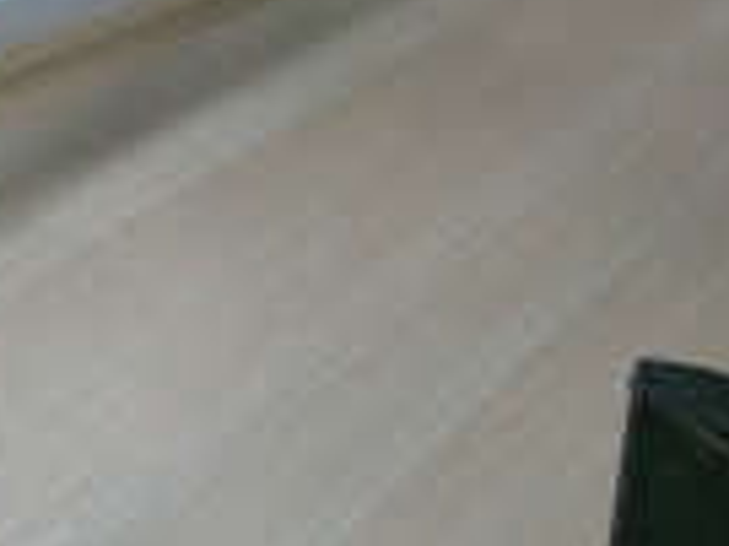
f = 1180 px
### How far away from the viewer does the point at [434, 127] sit in meters? Number only.
0.313

### How far away from the viewer does the point at [288, 408] sit in meters? Number only.
0.232

### How far away from the viewer does the point at [24, 116] sit in meters? Number only.
0.264

### How far away from the viewer does the point at [94, 100] sit in meters? Number only.
0.276

### How far away from the viewer does the point at [294, 45] sit in meters? Number only.
0.318

### How far away from the viewer does the point at [526, 451] sit in meters? Number only.
0.246

### How far off is the point at [35, 359] from whoever took this picture in meters? Number only.
0.218

